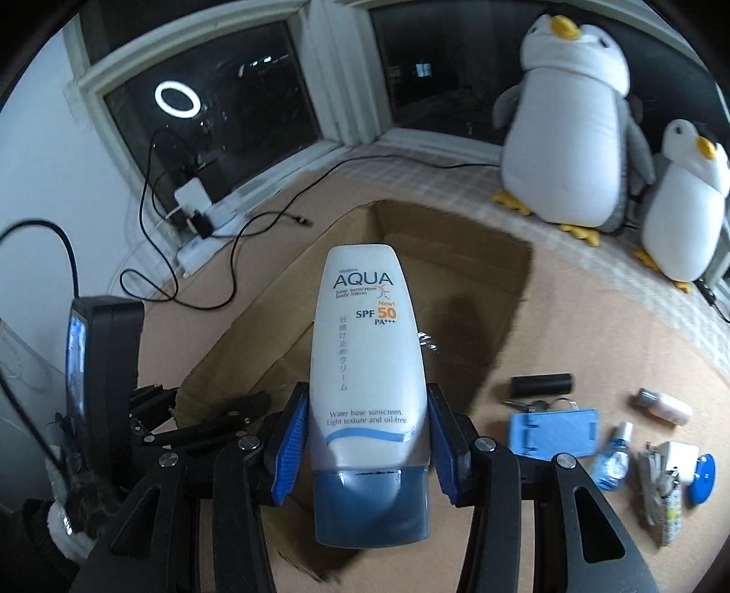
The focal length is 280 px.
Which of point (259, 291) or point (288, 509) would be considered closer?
point (288, 509)

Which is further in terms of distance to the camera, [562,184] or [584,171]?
[562,184]

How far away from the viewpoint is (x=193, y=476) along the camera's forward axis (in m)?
0.06

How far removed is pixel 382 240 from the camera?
296 millimetres

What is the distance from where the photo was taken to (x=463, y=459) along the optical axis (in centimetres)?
7.0

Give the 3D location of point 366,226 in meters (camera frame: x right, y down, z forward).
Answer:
(0.000, -0.092, 0.273)

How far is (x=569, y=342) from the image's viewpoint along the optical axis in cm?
19.8

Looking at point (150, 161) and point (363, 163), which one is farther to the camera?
point (363, 163)

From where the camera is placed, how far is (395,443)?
0.09 m

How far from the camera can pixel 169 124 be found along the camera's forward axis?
0.957 ft

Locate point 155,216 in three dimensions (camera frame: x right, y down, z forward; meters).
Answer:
(-0.318, -0.152, 0.319)

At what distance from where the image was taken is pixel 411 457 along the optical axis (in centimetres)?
8.9

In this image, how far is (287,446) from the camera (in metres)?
0.08

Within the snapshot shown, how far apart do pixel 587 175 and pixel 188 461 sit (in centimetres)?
37.8

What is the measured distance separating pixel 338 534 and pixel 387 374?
6.2 centimetres

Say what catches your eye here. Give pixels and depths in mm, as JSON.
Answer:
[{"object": "sunscreen tube", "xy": [367, 365], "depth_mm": 104}]

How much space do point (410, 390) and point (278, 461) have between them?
53mm

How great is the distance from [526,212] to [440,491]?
325 mm
